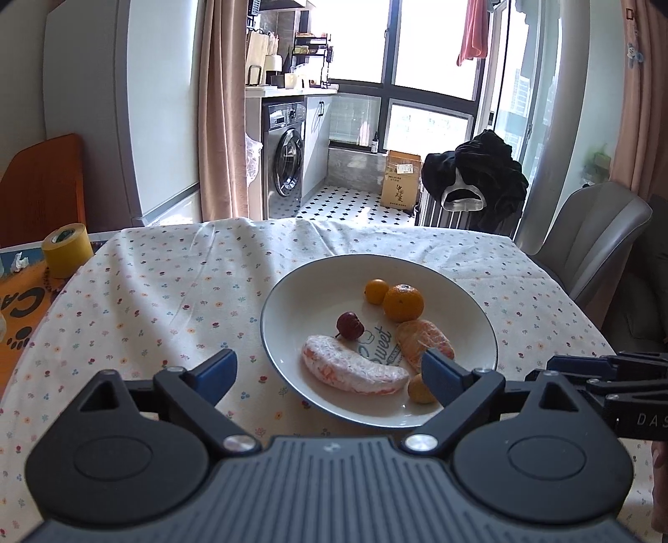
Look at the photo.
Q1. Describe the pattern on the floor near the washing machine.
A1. The floor is white with a pattern of small dark spots.

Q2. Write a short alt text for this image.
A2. Gripper facing a plate of food

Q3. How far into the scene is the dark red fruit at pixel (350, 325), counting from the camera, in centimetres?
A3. 27.6 cm

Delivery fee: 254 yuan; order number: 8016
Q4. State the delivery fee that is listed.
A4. The delivery fee is 254 yuan.

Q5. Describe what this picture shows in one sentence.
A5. A dark gripper reaches toward a round plate of fruit and other food on a cloth-covered table, with a washing machine and large windows in the background.

